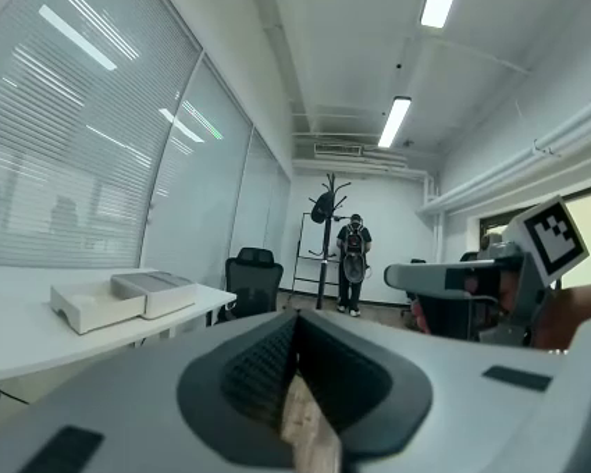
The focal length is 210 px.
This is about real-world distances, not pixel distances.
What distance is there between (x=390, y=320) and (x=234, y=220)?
276.7 cm

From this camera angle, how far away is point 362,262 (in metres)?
3.05

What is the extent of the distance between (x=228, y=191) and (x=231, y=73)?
110.8 centimetres

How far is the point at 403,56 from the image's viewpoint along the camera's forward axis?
1734 mm

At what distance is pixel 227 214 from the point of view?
1948mm

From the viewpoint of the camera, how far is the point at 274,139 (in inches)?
109.70

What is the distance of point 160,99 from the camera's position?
3.039 feet

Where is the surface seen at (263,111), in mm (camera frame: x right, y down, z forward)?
(-399, -1530, 2283)

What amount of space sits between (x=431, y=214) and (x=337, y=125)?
2.50m

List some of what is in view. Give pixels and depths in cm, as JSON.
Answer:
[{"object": "box", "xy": [116, 302], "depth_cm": 44.2}]

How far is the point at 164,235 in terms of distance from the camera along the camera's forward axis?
1217 mm

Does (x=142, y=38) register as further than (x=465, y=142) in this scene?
No

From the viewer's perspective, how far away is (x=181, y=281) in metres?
0.73

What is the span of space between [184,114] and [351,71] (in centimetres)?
225.2

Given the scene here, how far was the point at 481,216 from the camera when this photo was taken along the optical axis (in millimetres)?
2594

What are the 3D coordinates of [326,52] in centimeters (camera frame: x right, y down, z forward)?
(38.3, -220.0, 192.9)

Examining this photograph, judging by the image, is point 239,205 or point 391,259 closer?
point 239,205

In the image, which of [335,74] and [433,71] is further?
[335,74]
